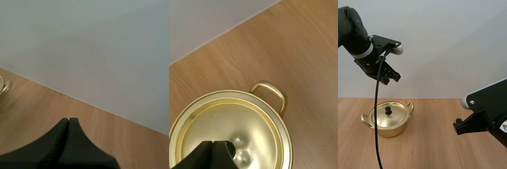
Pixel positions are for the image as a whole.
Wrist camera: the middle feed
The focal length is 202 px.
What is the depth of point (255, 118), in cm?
27.9
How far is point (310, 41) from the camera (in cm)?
36.6
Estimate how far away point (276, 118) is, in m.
0.271
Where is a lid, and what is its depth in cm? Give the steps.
Position in the image: (244, 129)
Opposite edges: (178, 116), (291, 144)
Size in the image = √((291 - 178)² + (144 - 116)²) = 116 px
Real size ≈ 16.0 cm
Distance = focal length × real size / size in the image = 202 × 16.0 / 116 = 27.9 cm
